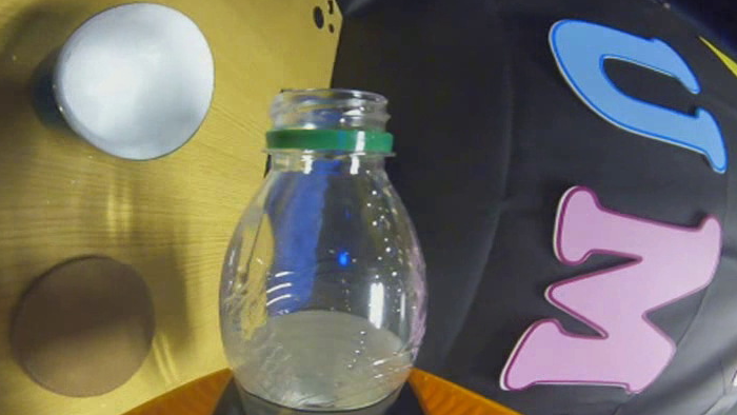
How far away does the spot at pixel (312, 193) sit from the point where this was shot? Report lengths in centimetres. 9.0 cm
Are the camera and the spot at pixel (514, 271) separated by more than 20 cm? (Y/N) Y
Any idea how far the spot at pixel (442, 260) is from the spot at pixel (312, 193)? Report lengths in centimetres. 37.4 cm
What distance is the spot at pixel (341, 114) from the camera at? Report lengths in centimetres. 9.2 cm
